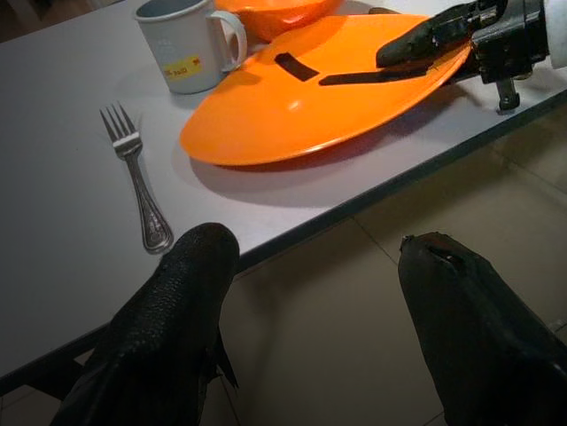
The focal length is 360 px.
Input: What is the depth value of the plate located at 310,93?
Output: Approx. 32.6 centimeters
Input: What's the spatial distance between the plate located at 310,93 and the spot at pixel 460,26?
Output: Approx. 13.0 centimeters
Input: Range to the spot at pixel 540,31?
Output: Approx. 21.2 centimeters
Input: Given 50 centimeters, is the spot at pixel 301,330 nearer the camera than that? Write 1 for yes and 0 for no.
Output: 0
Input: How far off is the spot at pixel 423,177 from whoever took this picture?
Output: Approx. 25.8 centimeters
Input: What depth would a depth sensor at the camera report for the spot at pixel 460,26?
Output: Approx. 23.8 centimeters
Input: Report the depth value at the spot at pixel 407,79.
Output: Approx. 27.6 centimeters
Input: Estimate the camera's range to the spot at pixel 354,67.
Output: Approx. 32.8 centimeters
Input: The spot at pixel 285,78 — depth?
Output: Approx. 35.2 centimeters
